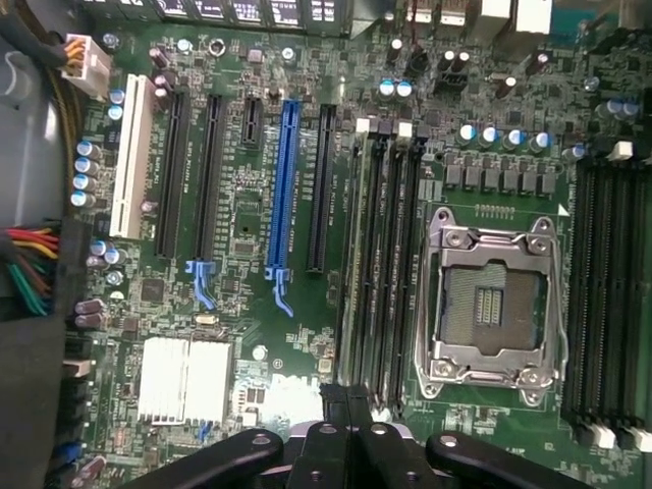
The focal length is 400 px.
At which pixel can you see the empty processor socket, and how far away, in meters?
(493,302), 0.215 meters

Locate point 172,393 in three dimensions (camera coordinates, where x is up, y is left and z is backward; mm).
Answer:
(-76, 80, -210)

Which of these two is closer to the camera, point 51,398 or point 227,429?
point 51,398

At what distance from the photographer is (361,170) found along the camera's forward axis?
21.8 centimetres

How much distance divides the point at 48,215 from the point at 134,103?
7.4 centimetres

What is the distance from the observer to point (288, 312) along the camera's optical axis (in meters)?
0.21

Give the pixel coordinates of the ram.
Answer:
(351,255)

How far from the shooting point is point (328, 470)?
0.265 feet

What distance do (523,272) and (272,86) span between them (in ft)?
0.56

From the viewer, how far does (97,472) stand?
0.21 meters

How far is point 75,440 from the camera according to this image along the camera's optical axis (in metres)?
0.21

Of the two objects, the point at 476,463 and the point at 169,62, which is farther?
the point at 169,62

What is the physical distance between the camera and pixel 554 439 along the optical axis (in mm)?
214

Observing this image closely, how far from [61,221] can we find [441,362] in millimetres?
207

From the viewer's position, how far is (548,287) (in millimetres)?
213

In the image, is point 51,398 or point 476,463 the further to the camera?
point 51,398

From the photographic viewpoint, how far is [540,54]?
213 mm

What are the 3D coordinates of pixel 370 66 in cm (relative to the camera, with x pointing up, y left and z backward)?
(10.3, -2.5, -22.4)

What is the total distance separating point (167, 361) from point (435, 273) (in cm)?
15.0
